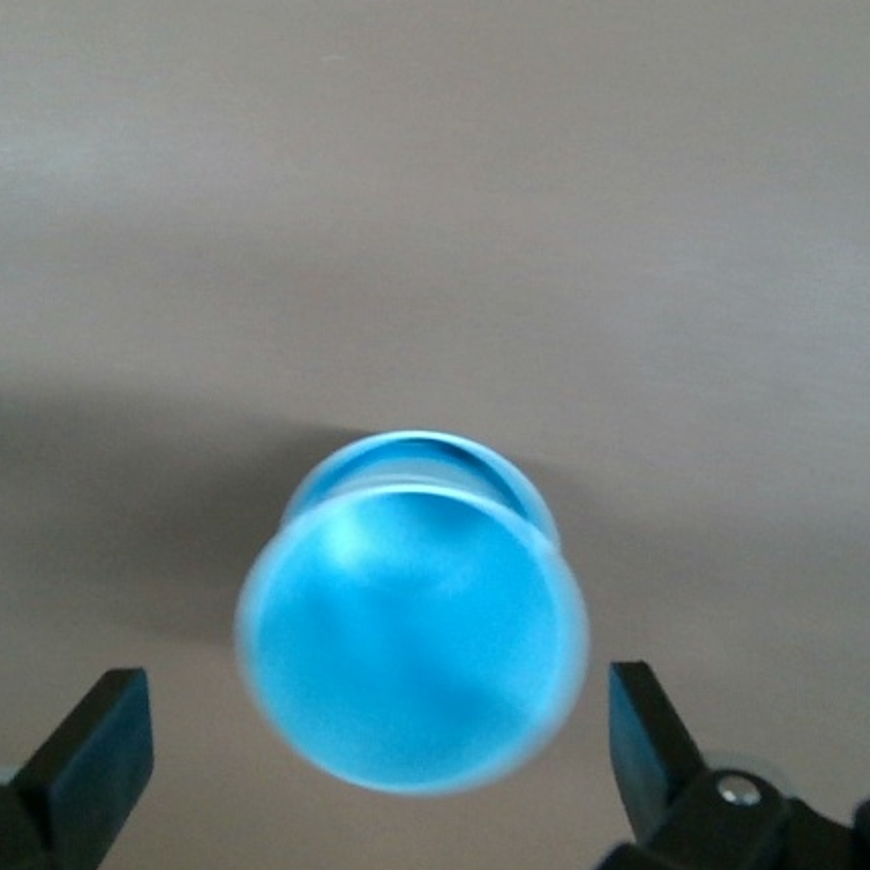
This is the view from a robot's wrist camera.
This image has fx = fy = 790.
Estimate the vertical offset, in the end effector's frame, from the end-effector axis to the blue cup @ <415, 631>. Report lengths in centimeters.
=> It's 4 centimeters down.
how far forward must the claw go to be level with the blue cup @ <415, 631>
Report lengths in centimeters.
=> 11 centimeters from the fingertips.
